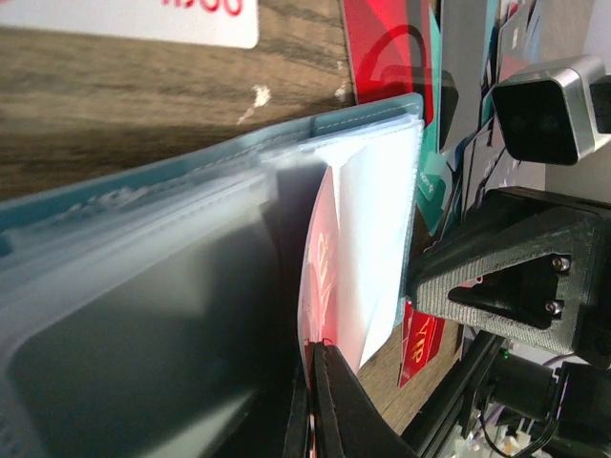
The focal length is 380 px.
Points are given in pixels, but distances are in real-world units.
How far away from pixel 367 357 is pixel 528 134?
131 millimetres

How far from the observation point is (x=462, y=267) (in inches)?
6.33

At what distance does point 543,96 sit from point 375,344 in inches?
5.11

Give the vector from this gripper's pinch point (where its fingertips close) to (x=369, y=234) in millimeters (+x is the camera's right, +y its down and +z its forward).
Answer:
(20, -34, 33)

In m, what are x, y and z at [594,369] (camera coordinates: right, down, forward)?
(0.303, 0.146, 0.393)

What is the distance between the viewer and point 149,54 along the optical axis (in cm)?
6.5

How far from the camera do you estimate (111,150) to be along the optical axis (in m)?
0.06

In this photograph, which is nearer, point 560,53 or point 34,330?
point 34,330

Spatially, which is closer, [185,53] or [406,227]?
[185,53]

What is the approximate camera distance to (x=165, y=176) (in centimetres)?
7.1

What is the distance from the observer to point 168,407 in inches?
3.17

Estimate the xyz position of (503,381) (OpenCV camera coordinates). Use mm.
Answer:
(226, 173, 431)

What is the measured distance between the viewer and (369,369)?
177 mm

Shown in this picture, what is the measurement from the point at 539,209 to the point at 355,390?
6.25 inches

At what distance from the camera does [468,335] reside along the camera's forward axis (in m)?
0.35

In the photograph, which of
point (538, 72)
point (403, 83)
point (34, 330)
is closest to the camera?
point (34, 330)

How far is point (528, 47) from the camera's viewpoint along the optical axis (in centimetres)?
27.2

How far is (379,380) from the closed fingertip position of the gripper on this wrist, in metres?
0.11

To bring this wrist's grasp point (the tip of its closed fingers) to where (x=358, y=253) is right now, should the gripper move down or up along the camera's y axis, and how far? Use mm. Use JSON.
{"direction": "up", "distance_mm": 28}

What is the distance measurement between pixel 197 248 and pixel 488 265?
0.433 ft

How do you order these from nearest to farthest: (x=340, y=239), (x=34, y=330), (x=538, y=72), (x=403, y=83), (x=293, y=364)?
(x=34, y=330) < (x=293, y=364) < (x=340, y=239) < (x=403, y=83) < (x=538, y=72)

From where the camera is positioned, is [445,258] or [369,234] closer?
[369,234]

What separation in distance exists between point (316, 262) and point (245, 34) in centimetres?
5.7

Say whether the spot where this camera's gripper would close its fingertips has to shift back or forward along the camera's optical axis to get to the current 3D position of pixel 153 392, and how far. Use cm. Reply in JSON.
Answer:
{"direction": "back", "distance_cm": 1.9}

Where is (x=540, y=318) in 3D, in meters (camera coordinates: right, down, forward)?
(0.108, 0.040, 0.172)

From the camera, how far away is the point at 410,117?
0.435 feet

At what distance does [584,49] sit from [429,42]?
2.061 ft
